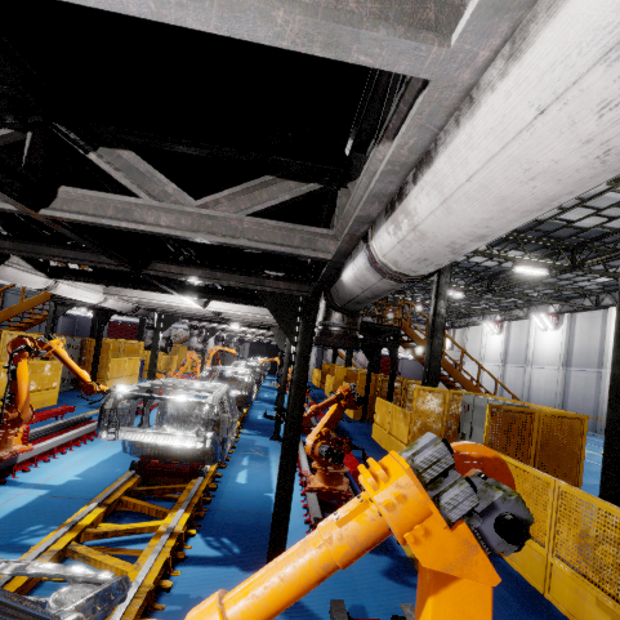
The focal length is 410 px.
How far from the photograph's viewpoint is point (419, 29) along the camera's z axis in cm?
90

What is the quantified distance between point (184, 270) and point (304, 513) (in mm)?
4655

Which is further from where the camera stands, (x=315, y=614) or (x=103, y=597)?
(x=315, y=614)

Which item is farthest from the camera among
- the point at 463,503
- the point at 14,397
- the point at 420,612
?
the point at 14,397

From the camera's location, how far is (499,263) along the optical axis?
22.9m

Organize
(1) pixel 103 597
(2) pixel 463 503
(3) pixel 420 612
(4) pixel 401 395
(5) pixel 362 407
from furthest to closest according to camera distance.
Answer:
1. (5) pixel 362 407
2. (4) pixel 401 395
3. (1) pixel 103 597
4. (3) pixel 420 612
5. (2) pixel 463 503

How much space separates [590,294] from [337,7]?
1262 inches

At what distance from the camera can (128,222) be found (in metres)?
2.82

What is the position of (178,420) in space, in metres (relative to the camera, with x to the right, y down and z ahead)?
(-3.16, 2.73, 10.03)

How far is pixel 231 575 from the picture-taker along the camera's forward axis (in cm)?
475

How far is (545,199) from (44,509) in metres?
7.40

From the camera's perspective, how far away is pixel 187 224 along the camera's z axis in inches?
113

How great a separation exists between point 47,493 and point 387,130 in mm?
7691

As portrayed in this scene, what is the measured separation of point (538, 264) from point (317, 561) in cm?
1983

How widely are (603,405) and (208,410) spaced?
2648 cm

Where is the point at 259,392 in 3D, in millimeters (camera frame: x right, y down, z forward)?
(-3095, 5272, 25841)

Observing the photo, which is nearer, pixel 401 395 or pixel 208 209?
pixel 208 209

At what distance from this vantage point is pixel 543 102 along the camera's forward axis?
88 cm

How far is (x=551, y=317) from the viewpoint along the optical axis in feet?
100

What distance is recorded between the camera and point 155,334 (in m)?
12.5

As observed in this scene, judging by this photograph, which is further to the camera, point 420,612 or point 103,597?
point 103,597

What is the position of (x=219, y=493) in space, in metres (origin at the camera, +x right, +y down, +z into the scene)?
(-1.64, 3.38, 7.45)

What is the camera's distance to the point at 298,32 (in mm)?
930
